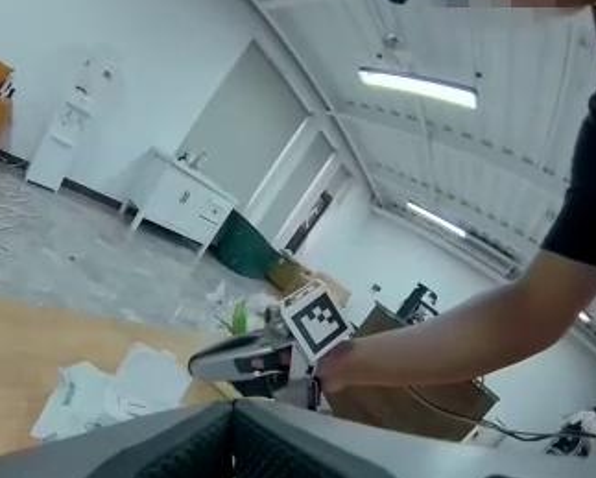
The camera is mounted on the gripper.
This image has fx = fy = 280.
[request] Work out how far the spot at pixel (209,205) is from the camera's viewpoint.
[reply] 295.9 cm
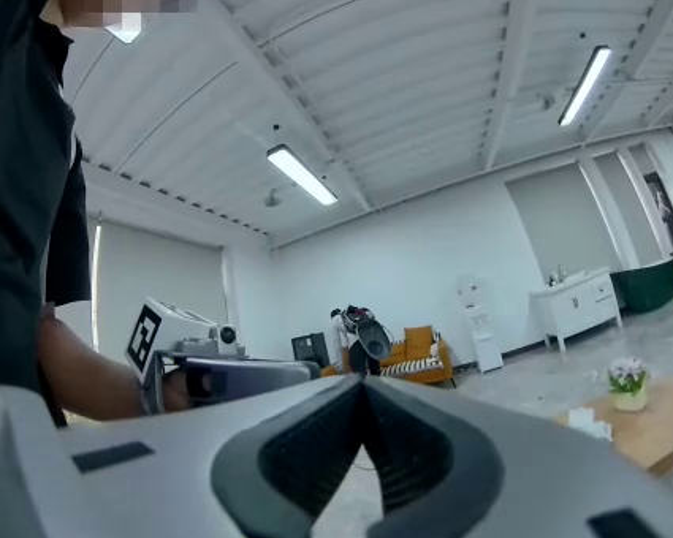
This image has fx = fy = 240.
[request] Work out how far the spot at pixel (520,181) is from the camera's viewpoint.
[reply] 300.8 cm
